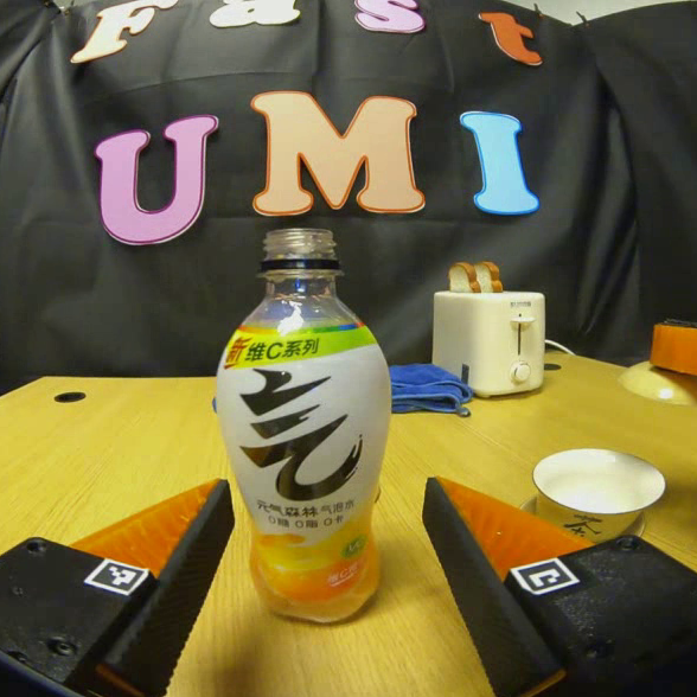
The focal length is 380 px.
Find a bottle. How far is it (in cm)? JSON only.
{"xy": [305, 443], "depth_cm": 11.2}
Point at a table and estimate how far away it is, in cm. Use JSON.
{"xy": [48, 455], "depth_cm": 30.3}
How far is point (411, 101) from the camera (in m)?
0.70
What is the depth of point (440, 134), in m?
0.73
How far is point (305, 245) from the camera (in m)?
0.13
